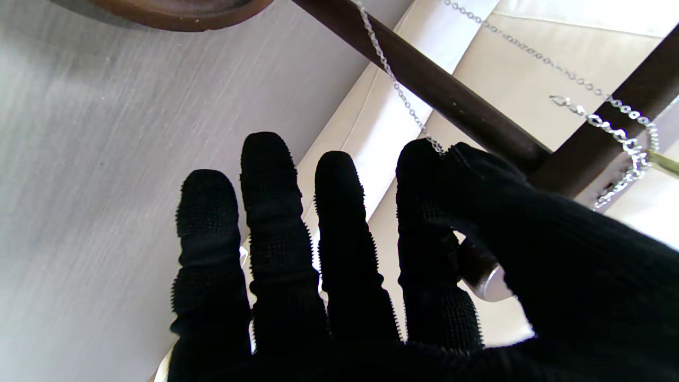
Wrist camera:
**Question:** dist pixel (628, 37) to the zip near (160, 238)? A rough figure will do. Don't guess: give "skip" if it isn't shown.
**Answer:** skip

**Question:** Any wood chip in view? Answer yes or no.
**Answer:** no

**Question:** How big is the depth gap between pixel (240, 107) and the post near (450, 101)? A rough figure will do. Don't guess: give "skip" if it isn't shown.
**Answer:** roughly 85 mm

